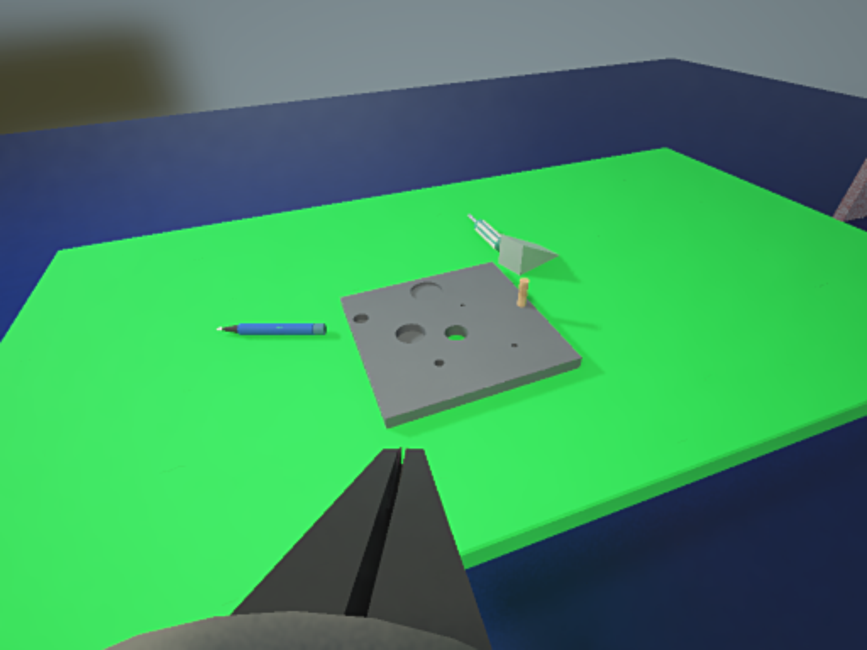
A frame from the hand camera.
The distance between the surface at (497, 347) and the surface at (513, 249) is 17.9 cm.
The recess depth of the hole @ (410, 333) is 1.1 cm.
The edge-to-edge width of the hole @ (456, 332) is 2.7 cm.
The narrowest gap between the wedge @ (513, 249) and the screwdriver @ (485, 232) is 1.6 cm.
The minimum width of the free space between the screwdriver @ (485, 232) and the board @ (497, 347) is 4.6 cm.
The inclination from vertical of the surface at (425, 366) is 89 degrees.
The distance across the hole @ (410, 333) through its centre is 3.4 cm.
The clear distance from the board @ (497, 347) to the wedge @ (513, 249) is 2.0 cm.
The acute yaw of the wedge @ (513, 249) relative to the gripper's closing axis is 38 degrees.
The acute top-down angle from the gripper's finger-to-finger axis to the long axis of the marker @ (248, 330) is 2 degrees.
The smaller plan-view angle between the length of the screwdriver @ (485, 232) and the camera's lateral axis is 68 degrees.
